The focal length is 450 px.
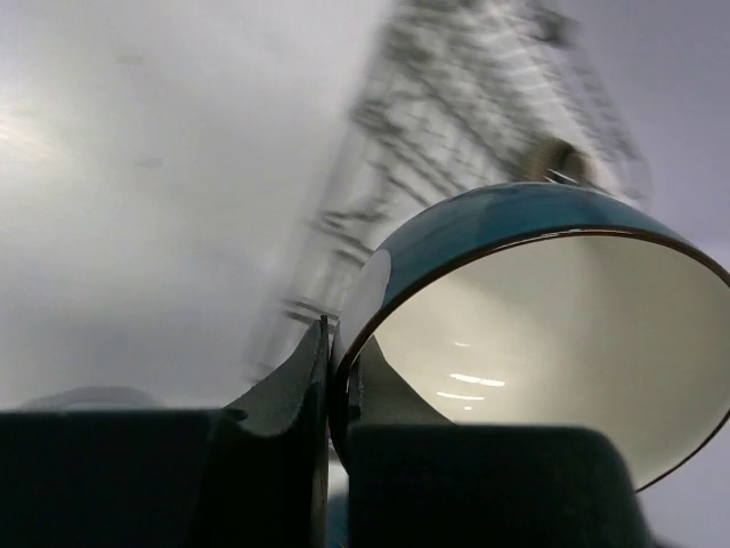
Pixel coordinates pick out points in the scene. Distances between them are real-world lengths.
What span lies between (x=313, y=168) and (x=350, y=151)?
0.042 m

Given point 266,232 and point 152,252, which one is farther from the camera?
point 266,232

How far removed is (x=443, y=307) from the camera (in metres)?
0.157

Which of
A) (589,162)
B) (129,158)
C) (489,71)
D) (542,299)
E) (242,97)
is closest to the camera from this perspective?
(542,299)

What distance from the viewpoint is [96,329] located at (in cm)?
29.0

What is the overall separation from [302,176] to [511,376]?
254 millimetres

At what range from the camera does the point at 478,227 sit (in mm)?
102

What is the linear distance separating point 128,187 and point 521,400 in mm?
266

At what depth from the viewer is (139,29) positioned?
0.278 metres

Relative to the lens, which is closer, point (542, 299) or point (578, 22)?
point (542, 299)

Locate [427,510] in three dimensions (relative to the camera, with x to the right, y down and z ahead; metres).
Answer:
(0.004, 0.015, 0.029)

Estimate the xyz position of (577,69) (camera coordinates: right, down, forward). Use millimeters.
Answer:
(274, -266, 565)

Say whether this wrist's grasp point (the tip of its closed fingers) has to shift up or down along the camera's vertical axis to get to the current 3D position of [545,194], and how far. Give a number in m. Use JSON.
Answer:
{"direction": "up", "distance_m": 0.038}

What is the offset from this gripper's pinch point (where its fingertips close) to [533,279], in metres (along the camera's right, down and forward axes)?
(0.064, -0.017, 0.003)

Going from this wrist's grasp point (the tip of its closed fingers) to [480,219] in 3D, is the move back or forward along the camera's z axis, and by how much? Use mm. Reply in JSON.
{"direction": "back", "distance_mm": 44}

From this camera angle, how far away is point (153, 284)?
12.10 inches

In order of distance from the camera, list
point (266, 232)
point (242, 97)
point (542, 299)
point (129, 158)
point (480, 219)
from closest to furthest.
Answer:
point (480, 219) < point (542, 299) < point (129, 158) < point (242, 97) < point (266, 232)

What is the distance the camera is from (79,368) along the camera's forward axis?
28.7 cm

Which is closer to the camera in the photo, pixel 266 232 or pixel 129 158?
pixel 129 158

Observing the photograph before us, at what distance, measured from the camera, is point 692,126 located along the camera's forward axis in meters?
0.599

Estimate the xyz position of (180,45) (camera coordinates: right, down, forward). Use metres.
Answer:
(-0.122, -0.154, 0.294)

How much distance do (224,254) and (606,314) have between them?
0.264m

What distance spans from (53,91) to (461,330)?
10.57 inches

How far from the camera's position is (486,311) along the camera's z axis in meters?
0.159

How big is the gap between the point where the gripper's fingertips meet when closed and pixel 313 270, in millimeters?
237

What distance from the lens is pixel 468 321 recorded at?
16.1 centimetres

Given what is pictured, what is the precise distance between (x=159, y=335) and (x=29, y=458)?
310mm
